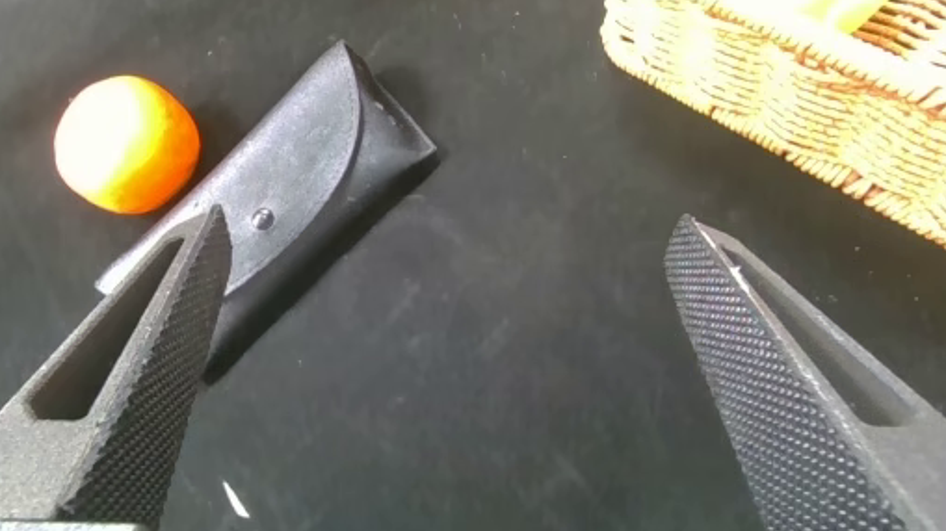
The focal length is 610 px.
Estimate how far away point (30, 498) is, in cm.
6.9
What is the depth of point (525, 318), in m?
0.244
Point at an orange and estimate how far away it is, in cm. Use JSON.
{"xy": [129, 138], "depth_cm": 31.1}
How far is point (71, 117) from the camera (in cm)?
32.6
